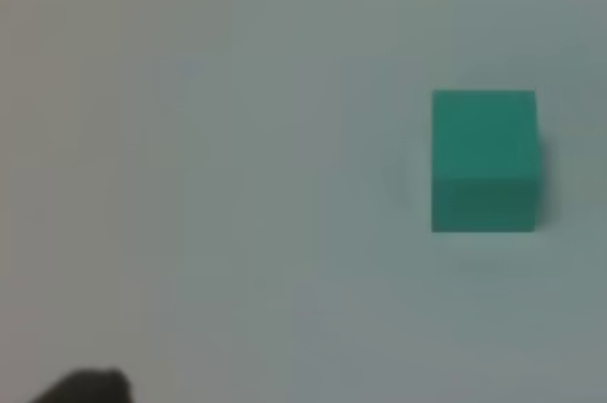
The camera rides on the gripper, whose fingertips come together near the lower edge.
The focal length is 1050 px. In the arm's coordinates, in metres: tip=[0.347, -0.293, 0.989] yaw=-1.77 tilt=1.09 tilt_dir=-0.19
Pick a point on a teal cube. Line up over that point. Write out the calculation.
Teal cube: pixel (488, 155)
Where the gripper would land: below the picture
Error right in the picture ~ 0.015 m
Error up in the picture ~ 0.189 m
Picture right, in the arm's axes = (cos(yaw), sin(yaw)) = (cos(-1.77), sin(-1.77)) = (-0.198, -0.980)
Picture up, in the arm's axes = (-sin(yaw), cos(yaw)) = (0.980, -0.198)
Move = error right * picture right + error up * picture up = 0.015 * (-0.198, -0.980) + 0.189 * (0.980, -0.198) = (0.182, -0.052) m
Target = tip + move = (0.347, -0.293) + (0.182, -0.052) = (0.529, -0.345) m
Length of the move = sqrt(0.182**2 + (-0.052)**2) = 0.189 m
Already lined up (within 0.02 m)? 0.189 >= 0.02, so no
